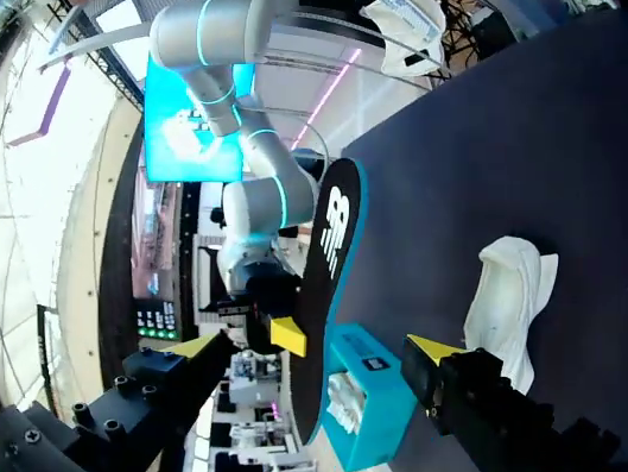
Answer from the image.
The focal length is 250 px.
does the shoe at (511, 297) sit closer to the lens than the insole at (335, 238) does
No
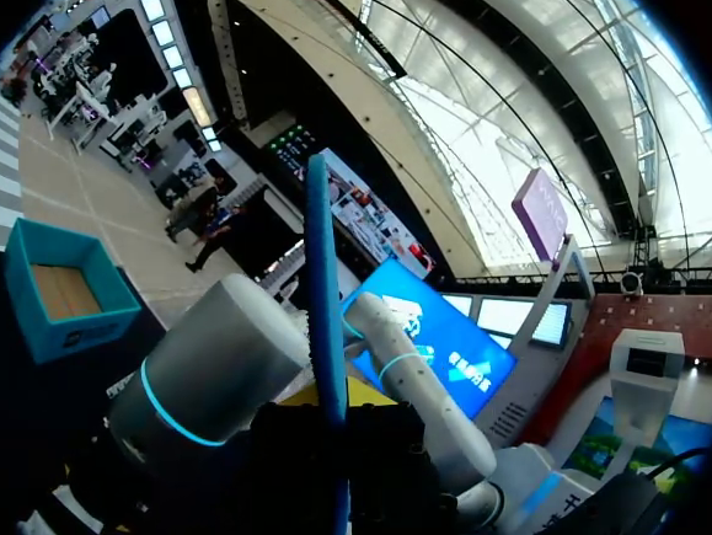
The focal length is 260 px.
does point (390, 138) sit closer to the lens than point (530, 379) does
No
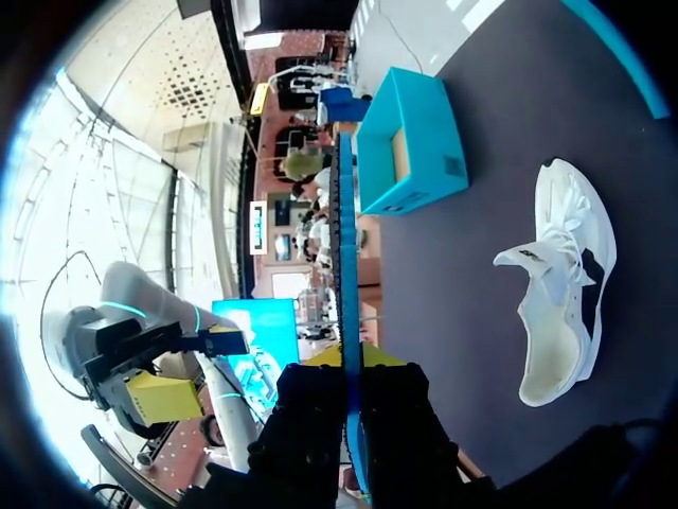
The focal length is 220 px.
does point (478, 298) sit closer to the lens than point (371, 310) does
Yes
